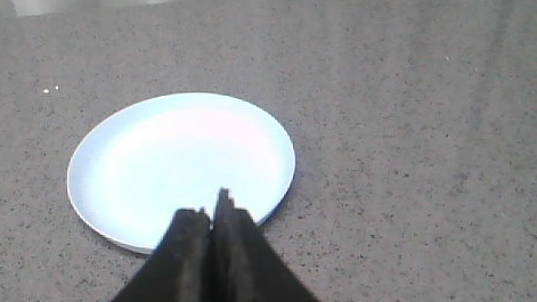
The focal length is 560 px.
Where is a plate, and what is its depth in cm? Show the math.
Pixel: (161, 157)
Opposite edges: (70, 196), (290, 138)
Span in the image = √((290 − 70)² + (196 − 138)²) = 228 px
Physical span ≈ 18.3 cm
Depth = focal length × physical span ÷ span in the image = 560 × 18.3 ÷ 228 = 44.9 cm
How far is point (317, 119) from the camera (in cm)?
51.1
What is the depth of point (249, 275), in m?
0.09
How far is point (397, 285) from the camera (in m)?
0.37
